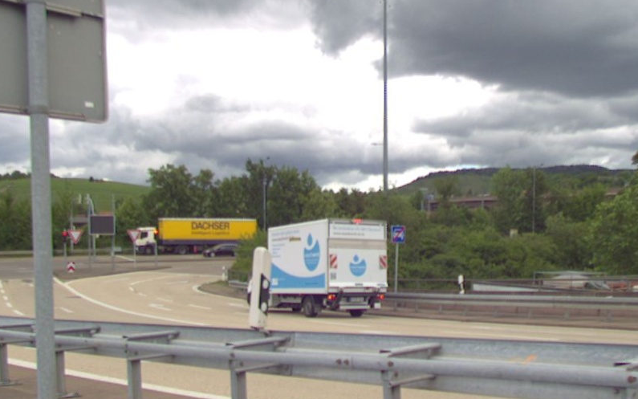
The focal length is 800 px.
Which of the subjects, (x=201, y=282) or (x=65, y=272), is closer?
(x=201, y=282)

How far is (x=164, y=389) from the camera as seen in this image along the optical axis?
822 centimetres

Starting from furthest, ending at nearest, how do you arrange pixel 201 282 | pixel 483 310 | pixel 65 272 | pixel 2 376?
pixel 65 272
pixel 201 282
pixel 483 310
pixel 2 376

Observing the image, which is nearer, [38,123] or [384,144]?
[38,123]

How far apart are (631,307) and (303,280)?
33.5ft

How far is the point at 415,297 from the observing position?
26201mm

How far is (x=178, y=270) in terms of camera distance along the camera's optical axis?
71.1m

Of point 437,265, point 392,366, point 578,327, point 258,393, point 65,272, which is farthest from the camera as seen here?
point 437,265

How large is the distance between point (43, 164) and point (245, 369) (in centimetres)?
216

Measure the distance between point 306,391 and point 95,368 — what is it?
12.3 ft

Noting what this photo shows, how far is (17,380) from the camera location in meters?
8.48

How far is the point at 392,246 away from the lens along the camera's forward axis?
24.6m

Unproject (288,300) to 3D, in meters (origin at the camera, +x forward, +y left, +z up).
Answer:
(27.59, 1.05, -3.42)

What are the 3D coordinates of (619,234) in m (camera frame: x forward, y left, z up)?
(54.24, -20.41, -2.37)

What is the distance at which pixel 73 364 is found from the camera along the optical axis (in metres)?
11.1

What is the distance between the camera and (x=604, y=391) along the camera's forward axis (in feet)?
12.5

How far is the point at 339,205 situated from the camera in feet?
224

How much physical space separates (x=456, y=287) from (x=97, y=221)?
103 feet

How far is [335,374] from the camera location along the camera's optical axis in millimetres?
5091

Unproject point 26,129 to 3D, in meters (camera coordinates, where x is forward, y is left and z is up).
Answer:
(5.90, 2.12, 0.48)

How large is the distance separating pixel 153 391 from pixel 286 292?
18.5m

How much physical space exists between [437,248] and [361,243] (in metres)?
50.6

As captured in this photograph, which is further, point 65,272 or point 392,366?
point 65,272
